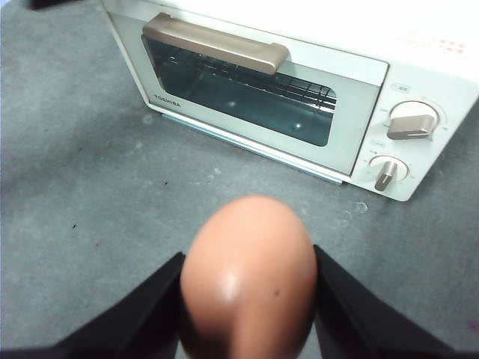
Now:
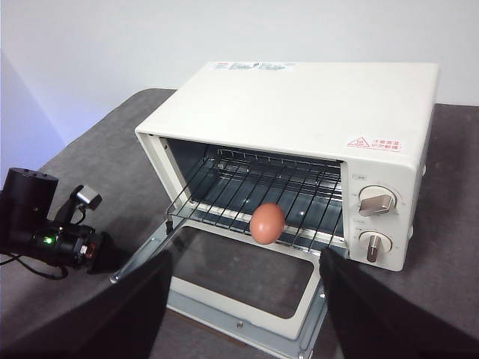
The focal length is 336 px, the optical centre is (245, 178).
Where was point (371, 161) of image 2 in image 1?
[426, 67]
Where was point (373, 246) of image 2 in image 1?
[388, 174]
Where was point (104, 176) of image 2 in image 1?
[54, 51]
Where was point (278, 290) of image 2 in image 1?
hidden
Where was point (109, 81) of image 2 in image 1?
out of view
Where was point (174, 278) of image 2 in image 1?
[142, 186]
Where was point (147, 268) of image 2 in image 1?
on the gripper
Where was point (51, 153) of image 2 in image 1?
out of view
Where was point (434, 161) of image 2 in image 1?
hidden
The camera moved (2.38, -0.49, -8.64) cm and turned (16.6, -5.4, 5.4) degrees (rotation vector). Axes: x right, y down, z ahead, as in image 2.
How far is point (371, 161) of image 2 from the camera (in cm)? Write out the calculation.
Same point in image 1: (426, 67)
Lens distortion: small
Corrected for the turn = (426, 67) rotated by (-16.6, 5.4, -5.4) degrees = (450, 147)
Shift in x = 450 - 371 = 79 px
Pixels from centre = 450 - 245 = 205 px
Depth = (focal length × move right - pixels from centre × move ahead) / shift = (336 × 2.38 - 205 × (-8.64)) / 79 = (799.68 - (-1771.2)) / 79 = 2570.88 / 79 = 32.5 cm
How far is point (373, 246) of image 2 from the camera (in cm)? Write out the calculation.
Same point in image 1: (388, 174)
Lens distortion: small
Corrected for the turn = (388, 174) rotated by (-16.6, 5.4, -5.4) degrees = (437, 259)
Shift in x = 437 - 373 = 64 px
Pixels from centre = 437 - 245 = 192 px
Depth = (focal length × move right - pixels from centre × move ahead) / shift = (336 × 2.38 - 192 × (-8.64)) / 64 = (799.68 - (-1658.88)) / 64 = 2458.56 / 64 = 38.4 cm
